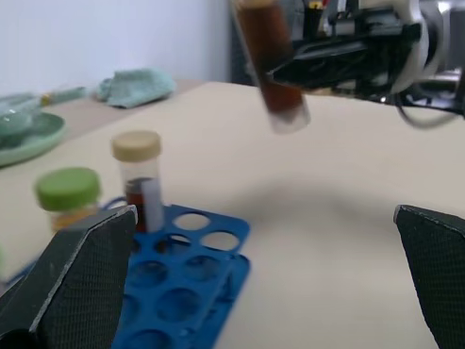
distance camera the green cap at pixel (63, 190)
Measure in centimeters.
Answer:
19.8 cm
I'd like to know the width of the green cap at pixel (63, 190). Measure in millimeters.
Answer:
32 mm
